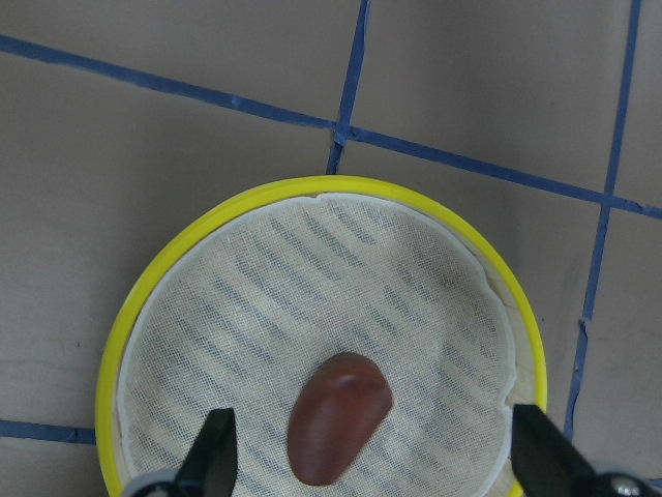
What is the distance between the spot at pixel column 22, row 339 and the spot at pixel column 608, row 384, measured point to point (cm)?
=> Looks like 45.7cm.
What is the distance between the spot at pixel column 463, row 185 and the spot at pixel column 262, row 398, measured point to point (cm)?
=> Looks like 22.9cm.
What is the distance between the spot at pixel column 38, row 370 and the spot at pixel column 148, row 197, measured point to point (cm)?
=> Looks like 13.2cm.
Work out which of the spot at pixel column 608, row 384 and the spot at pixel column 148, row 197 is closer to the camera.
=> the spot at pixel column 148, row 197
